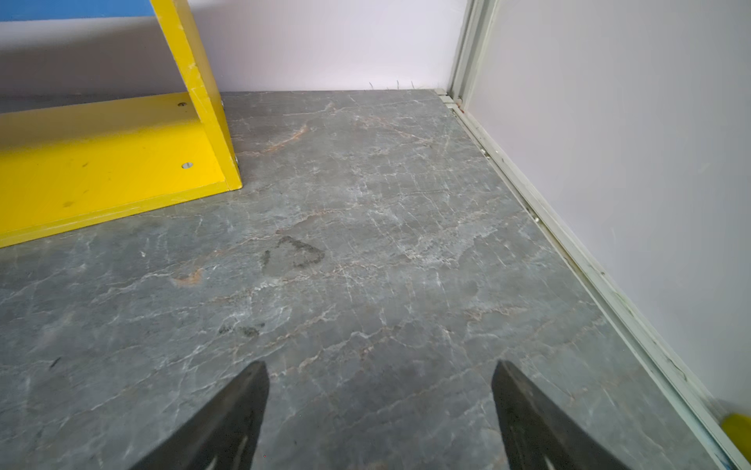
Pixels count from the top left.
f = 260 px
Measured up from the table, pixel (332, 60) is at 1.0 inches.
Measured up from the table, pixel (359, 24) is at 2.8 inches.
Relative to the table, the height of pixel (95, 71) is 0.7 inches.
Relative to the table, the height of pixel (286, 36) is 2.2 inches.
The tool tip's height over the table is 3.1 inches.
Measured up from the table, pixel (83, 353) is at 0.0 inches.
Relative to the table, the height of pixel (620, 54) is 4.6 inches.
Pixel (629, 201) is 1.3 inches above the table.
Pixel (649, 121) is 3.5 inches above the table.
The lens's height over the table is 7.1 inches.
